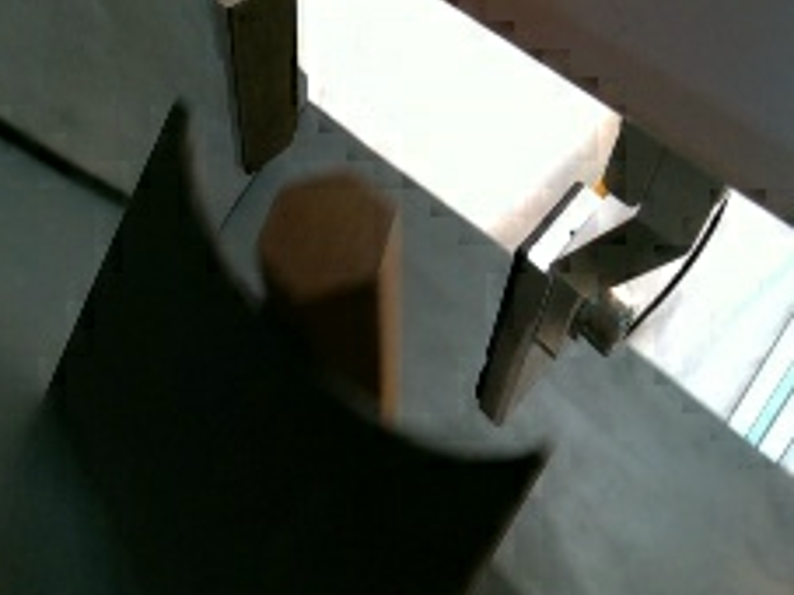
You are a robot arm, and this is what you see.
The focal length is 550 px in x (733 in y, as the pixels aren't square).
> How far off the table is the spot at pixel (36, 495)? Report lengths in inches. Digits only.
0.0
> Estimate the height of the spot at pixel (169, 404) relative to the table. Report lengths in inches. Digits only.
1.1
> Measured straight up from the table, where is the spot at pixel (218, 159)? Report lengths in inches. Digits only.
2.2
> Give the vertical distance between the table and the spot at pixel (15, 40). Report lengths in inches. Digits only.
1.5
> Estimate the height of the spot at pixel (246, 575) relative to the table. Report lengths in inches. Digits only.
0.8
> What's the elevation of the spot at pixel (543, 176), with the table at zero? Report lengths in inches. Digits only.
8.9
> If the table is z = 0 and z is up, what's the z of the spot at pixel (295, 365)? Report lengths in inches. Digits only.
2.1
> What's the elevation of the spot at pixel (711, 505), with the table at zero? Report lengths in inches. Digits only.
4.0
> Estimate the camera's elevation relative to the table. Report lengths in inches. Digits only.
3.1
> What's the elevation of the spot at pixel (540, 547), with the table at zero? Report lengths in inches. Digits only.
1.2
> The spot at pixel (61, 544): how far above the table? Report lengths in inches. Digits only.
0.0
